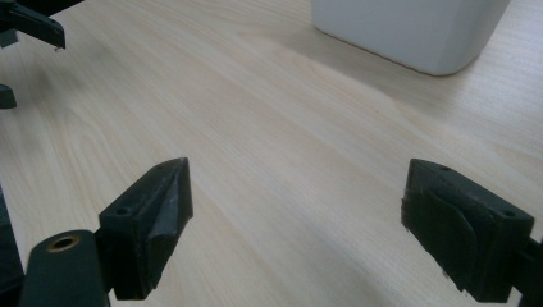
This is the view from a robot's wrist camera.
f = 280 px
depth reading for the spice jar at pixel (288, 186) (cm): no spice jar in view
the bin at pixel (410, 32) range from camera (cm): 19.5
